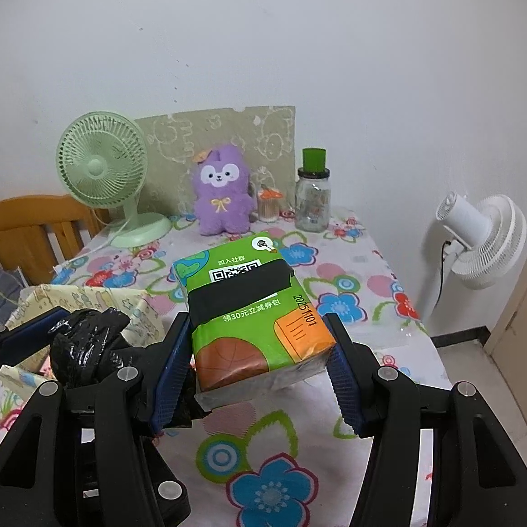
[request] When sorting by increasing size, is it an error if the purple plush comes earlier than the printed cartoon packet near (260, 337)?
[reply] yes
[request] If the wrist turned the camera away from the white fan, would it be turning left or right?
[reply] left
[request] Suppose the purple plush gets the label 'smaller item' and the printed cartoon packet near (260, 337) gets 'larger item'. Is that labeling mistaken?
[reply] yes
[request] Of the purple plush and the white fan, how many sit further left in the photo than the white fan: none or one?
[reply] one
[request] Someone ordered these by distance from the lens, farthest first: the printed cartoon packet near (260, 337), then the purple plush. Is that correct or wrong?
[reply] wrong
[request] To get the printed cartoon packet near (260, 337) sharp after focusing on the purple plush, would the focus have to move farther out?
[reply] no
